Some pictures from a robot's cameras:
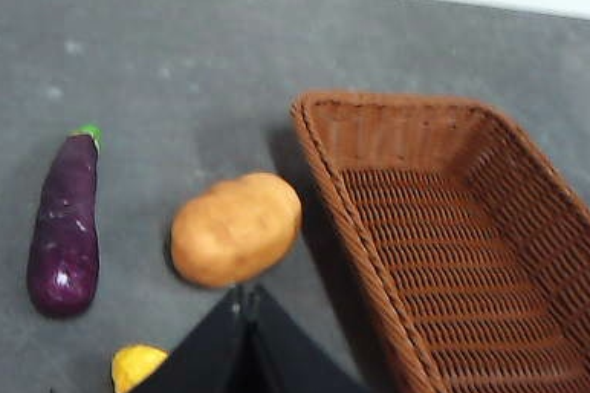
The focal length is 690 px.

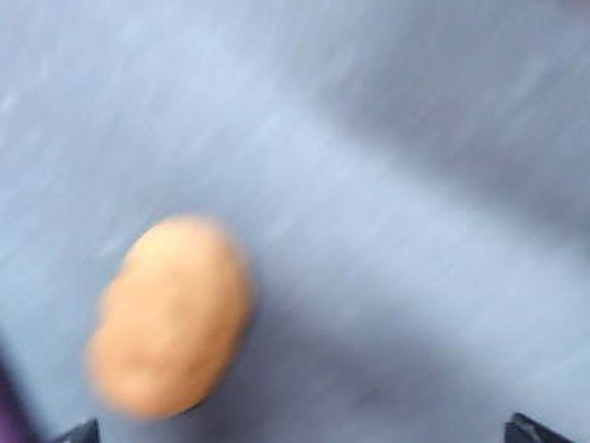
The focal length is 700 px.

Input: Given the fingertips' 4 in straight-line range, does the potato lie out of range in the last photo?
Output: Yes.
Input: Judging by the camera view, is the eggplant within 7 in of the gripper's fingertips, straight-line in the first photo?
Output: No.
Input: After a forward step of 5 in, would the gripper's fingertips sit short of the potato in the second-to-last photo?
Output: Yes.
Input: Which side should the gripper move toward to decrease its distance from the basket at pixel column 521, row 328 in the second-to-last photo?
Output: Right.
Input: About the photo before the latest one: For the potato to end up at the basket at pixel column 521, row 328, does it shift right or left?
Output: Right.
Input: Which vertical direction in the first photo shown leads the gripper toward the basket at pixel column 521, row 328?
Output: Down.
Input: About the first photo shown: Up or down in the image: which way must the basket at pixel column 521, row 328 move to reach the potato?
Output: Up.
